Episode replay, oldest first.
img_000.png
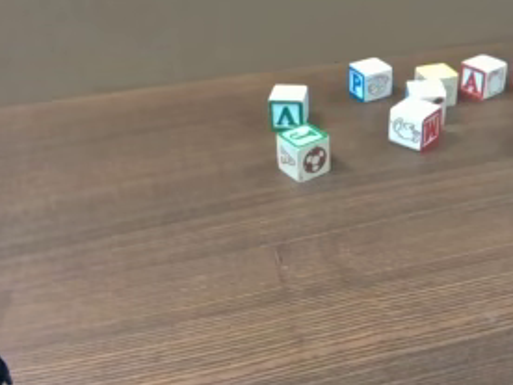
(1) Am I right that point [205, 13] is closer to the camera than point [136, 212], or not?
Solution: no
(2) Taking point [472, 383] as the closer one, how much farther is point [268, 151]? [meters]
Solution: around 0.198 meters
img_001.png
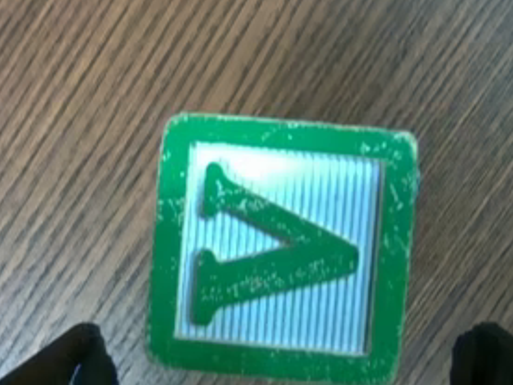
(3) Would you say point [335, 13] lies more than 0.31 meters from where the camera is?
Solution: no
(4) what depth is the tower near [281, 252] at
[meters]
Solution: around 0.070 meters
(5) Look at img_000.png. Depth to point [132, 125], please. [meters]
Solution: around 0.549 meters
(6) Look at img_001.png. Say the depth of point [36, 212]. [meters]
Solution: around 0.134 meters
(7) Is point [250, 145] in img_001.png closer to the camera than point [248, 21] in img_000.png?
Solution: yes
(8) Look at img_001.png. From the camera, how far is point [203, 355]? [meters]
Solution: around 0.073 meters
